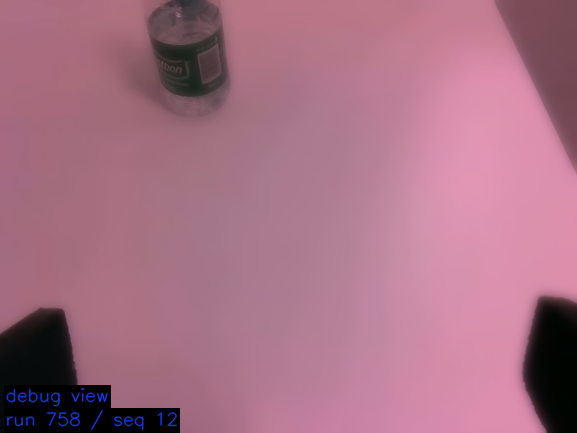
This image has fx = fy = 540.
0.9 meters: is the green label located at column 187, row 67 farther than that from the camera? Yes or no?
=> No
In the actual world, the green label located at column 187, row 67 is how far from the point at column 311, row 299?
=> 0.217 meters
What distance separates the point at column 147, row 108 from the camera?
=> 0.484 meters
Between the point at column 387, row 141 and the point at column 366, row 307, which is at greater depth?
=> The point at column 387, row 141
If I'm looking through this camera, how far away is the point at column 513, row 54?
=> 0.539 meters
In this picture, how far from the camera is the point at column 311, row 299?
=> 0.375 meters
